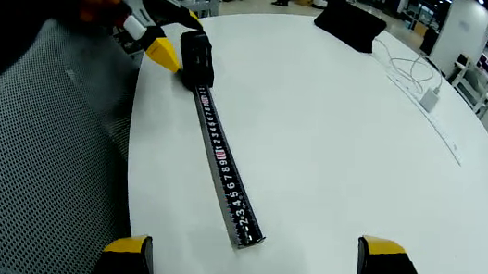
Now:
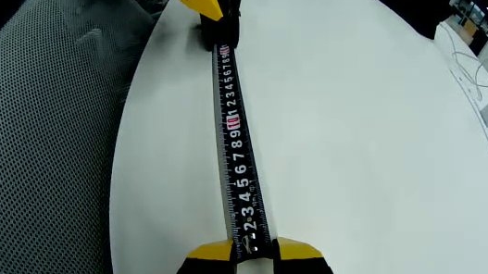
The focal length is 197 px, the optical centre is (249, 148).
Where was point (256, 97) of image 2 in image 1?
[231, 124]
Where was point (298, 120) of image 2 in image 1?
[263, 136]
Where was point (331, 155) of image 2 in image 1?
[289, 155]
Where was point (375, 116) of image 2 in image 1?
[319, 124]
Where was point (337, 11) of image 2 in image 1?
[286, 47]
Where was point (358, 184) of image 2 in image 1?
[313, 171]
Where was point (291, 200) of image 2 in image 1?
[266, 187]
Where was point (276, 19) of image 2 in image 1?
[237, 62]
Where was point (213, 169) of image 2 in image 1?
[210, 175]
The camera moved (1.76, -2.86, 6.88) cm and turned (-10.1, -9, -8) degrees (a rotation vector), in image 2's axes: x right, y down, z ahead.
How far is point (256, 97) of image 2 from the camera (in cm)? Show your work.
Match in image 1: (231, 124)
Lens distortion: small
With the camera's turn undone = (231, 124) rotated by (10.1, 9, 8) degrees = (268, 87)
Parallax in x = 268 - 256 = 12 px
Pixels from centre = 268 - 249 = 19 px
Depth = (focal length × move right - pixels from centre × move ahead) / parallax = (197 × 1.76 - 19 × 6.88) / 12 = (346.72 - 130.72) / 12 = 216 / 12 = 18.0 cm
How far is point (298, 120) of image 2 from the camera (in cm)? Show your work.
Match in image 1: (263, 136)
Lens distortion: small
With the camera's turn undone = (263, 136) rotated by (10.1, 9, 8) degrees = (300, 104)
Parallax in y = 104 - 120 = -16 px
Pixels from centre = 104 - 148 = -44 px
Depth = (focal length × move down - pixels from centre × move ahead) / parallax = (197 × (-2.86) - (-44) × 6.88) / (-16) = (-563.42 - (-302.72)) / (-16) = -260.7 / (-16) = 16.3 cm
